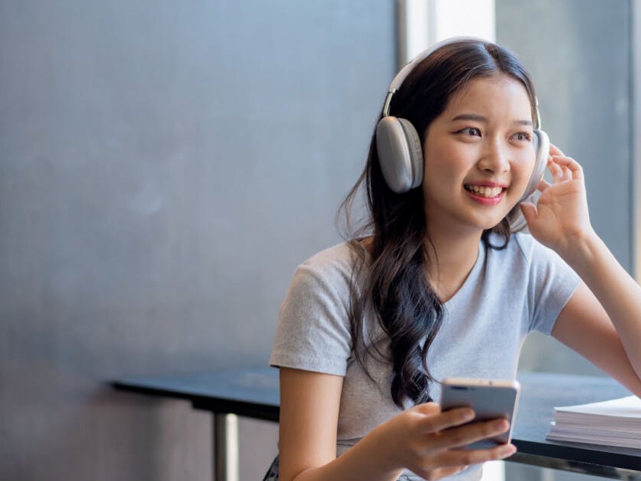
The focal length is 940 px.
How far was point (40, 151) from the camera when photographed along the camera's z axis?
7.06 feet

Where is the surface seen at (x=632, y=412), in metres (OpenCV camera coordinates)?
(0.40, 0.22, 1.20)

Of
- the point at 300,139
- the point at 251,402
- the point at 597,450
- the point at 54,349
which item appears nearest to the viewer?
the point at 597,450

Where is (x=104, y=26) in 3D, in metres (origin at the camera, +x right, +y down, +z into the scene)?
(-0.52, -0.51, 2.26)

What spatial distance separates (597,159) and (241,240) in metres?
0.95

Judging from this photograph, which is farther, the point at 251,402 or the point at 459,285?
the point at 251,402

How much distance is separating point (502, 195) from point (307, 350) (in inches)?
12.4

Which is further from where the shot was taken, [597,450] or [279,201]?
[279,201]

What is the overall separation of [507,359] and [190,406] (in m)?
1.23

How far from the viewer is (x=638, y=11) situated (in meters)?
2.27

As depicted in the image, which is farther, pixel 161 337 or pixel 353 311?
pixel 161 337

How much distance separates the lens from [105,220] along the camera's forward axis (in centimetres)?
224

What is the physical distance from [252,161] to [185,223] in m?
0.26

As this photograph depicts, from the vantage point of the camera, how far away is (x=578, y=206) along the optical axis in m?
1.28

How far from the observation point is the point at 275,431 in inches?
100

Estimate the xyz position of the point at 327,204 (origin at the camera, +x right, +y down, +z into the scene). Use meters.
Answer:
(0.02, -0.10, 2.65)

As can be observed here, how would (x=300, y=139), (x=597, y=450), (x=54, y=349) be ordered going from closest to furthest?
(x=597, y=450) < (x=54, y=349) < (x=300, y=139)

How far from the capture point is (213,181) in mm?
2413

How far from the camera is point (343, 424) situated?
1.22 metres

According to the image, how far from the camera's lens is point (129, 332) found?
2278 millimetres

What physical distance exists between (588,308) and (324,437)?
0.45m

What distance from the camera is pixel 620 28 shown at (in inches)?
92.4

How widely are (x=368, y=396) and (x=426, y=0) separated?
1.86 meters
